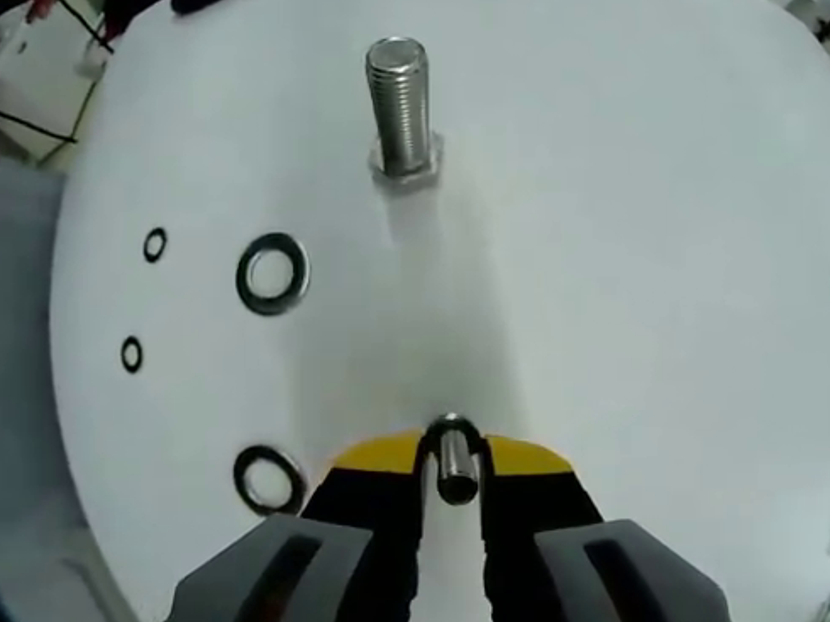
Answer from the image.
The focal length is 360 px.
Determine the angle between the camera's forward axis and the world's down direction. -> ~9°.
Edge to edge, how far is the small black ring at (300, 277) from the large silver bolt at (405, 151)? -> ~1.7in.
